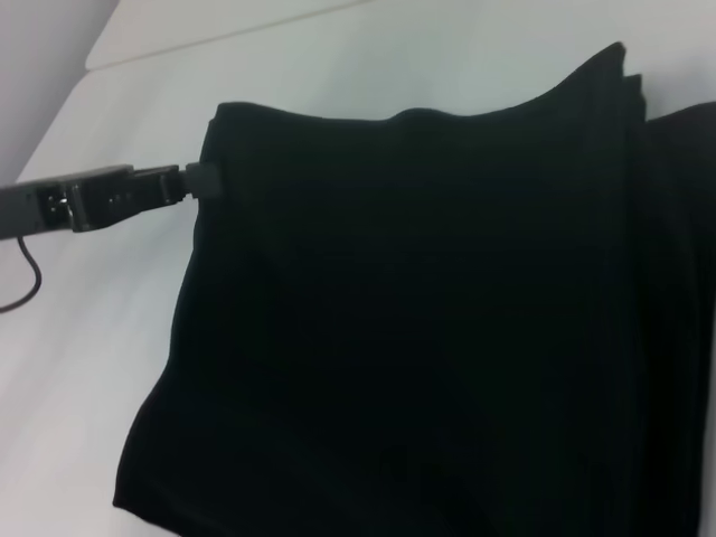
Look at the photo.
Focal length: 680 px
- Compare the depth of the point at (322, 139) and the point at (633, 293); which is closer to the camera?
- the point at (633, 293)
- distance from camera to the point at (367, 72) in mm?
- 441 mm
- What's the depth of the point at (577, 338) in this frame in mm?
- 266 mm
- depth from camera for the point at (321, 222)
Measure in mm.
- 375 mm
- What distance separates the point at (323, 440) from the camera in mm?
- 312 mm
- Report the point-to-point distance between the point at (321, 222) and the point at (323, 440). Measure in mm.
- 122 mm
- What's the distance from my viewpoint to the point at (345, 160) in mm?
- 390 mm
